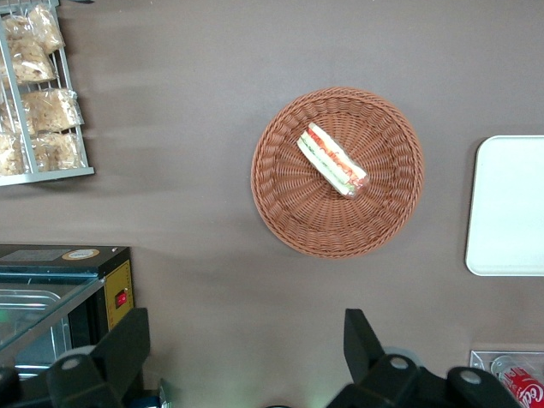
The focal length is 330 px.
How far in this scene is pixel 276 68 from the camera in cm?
59.4

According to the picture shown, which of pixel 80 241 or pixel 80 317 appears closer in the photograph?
pixel 80 317

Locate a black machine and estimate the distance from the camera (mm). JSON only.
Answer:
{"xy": [66, 280], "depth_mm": 556}

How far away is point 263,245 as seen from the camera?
0.65m

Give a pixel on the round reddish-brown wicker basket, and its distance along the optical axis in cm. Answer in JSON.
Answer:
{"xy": [280, 204], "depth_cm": 61.9}

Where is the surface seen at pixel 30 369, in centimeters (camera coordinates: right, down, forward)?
(-45.6, 31.4, 62.5)

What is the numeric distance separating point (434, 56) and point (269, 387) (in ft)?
2.39

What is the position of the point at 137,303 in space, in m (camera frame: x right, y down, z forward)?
(-0.281, 0.209, 0.691)

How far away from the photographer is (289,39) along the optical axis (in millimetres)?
584

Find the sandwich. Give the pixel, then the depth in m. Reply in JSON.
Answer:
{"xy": [331, 160], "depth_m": 0.522}

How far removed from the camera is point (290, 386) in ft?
2.32

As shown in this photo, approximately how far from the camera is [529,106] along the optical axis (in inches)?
22.95

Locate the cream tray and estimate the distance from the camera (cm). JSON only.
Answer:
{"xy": [512, 204], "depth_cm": 61.3}

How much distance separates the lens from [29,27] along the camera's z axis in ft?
1.83

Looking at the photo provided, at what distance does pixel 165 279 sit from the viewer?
0.68 meters

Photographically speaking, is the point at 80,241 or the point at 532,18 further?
the point at 80,241

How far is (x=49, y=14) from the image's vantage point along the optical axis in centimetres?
56.2

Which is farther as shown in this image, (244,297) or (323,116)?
(244,297)

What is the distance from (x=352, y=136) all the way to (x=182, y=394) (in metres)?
0.65

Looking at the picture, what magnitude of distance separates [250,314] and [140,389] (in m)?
0.30

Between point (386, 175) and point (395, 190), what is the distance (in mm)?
32
